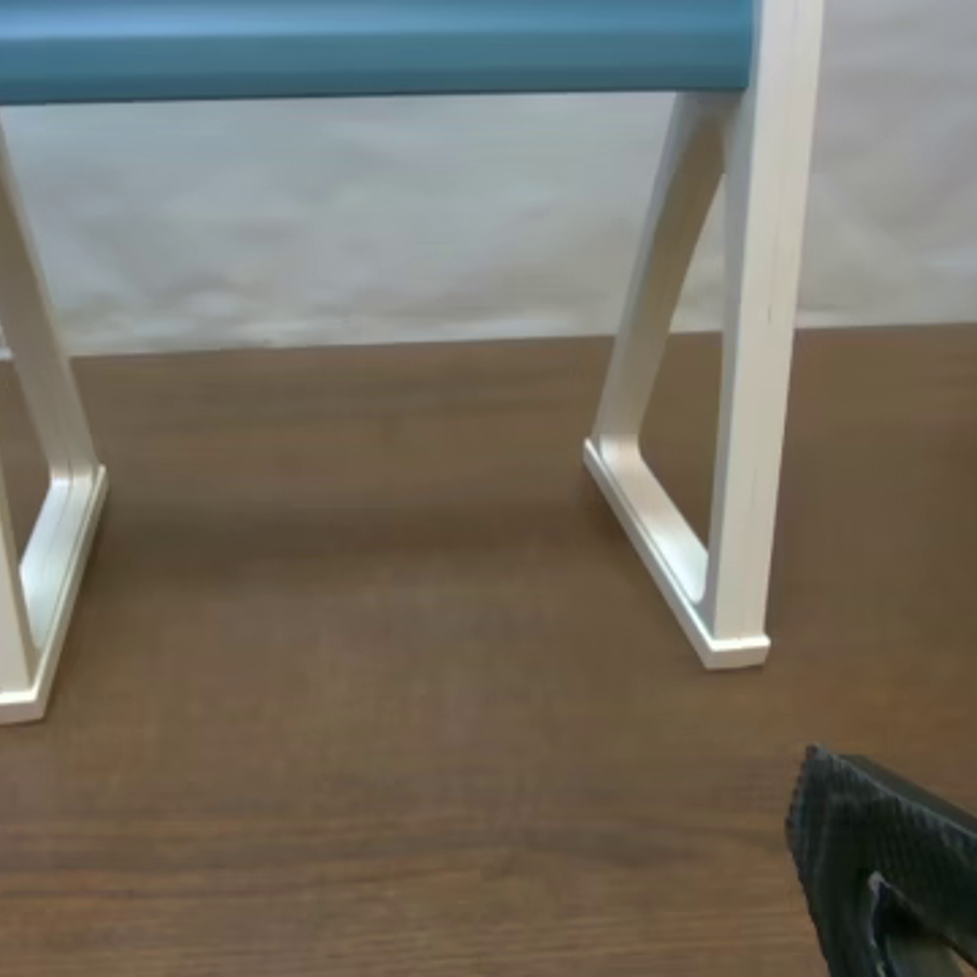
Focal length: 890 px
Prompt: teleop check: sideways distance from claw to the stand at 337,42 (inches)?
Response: For the stand at 337,42: 0.8 inches left.

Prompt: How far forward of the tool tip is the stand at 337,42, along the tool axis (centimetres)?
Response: Approx. 23.7 centimetres.

